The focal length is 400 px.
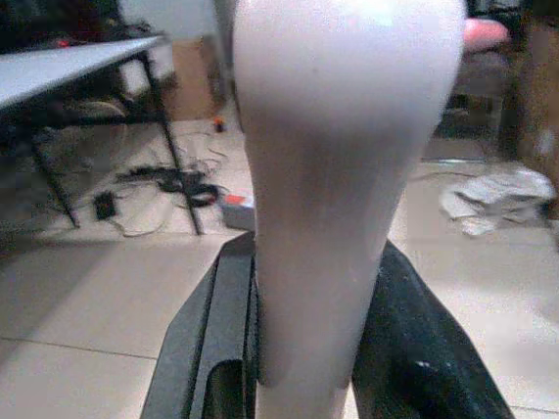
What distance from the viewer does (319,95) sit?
0.207ft

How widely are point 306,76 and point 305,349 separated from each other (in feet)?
0.149

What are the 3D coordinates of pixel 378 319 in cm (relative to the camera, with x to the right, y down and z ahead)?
(1.5, 1.7, 6.1)

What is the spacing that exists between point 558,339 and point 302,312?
1.048m

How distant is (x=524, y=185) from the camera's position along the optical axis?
3.887 feet

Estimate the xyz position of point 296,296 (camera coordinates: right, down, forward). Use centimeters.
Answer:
(0.3, 1.4, 6.5)

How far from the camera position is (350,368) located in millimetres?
80

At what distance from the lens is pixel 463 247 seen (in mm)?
1138

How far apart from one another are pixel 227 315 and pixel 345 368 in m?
0.029

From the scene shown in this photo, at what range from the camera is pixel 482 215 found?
121.7cm

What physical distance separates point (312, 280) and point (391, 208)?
0.056 feet

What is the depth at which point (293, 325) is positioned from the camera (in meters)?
0.068

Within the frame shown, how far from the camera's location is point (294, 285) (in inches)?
2.52

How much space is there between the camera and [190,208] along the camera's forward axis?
1.291 metres

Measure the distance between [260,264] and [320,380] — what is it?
0.026 metres

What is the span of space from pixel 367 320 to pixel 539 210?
54.05 inches

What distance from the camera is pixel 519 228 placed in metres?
1.170

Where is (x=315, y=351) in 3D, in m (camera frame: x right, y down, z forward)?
(0.006, 0.025, 0.069)
